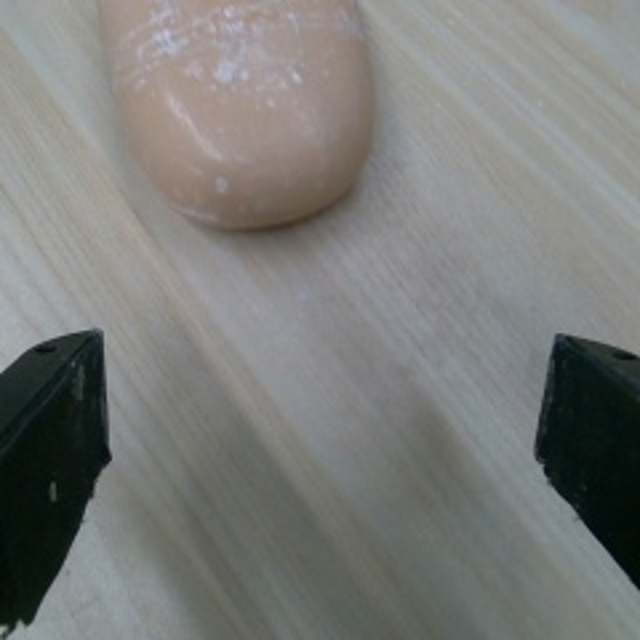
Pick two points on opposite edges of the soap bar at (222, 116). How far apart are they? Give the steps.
Physical span ≈ 5.3 cm
Endpoints: (121, 116), (372, 116)
Span in pixels = 372 − 121 = 251 px
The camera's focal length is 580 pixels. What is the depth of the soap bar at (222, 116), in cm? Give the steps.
Depth = focal length × physical span / span in pixels = 580 × 5.3 / 251 = 12.2 cm
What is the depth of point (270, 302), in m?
0.133
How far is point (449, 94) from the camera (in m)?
0.146
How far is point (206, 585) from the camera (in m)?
0.119
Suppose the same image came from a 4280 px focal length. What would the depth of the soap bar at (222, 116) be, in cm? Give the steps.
Depth = focal length × physical span / span in pixels = 4280 × 5.3 / 251 = 90.4 cm
